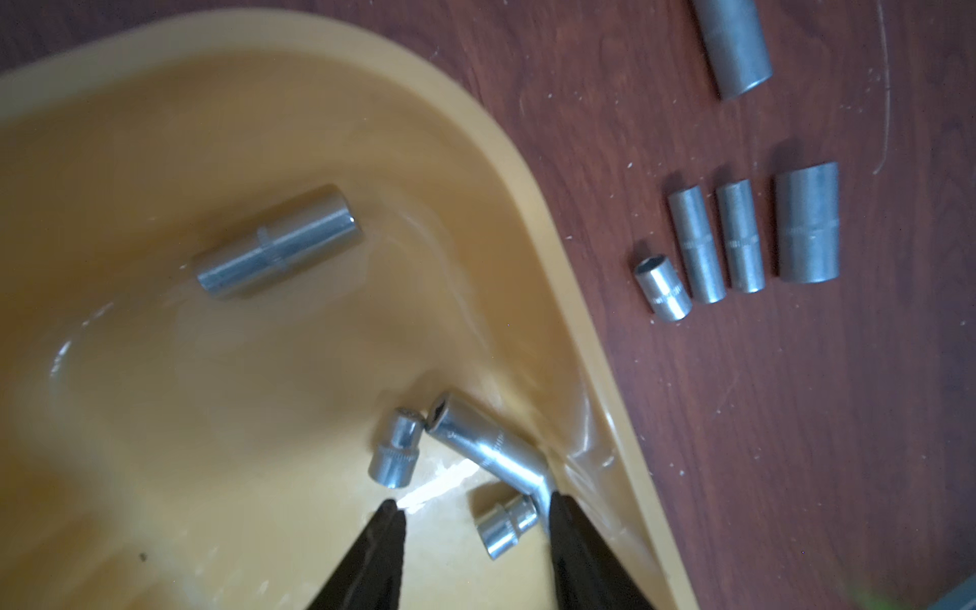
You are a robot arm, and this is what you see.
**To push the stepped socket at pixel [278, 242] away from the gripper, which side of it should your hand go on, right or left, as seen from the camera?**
right

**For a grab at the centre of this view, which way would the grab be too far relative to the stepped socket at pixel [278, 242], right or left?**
right

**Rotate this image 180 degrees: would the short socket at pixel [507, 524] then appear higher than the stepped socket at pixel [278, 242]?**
yes

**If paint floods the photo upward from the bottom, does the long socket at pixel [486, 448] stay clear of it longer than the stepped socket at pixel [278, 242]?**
no

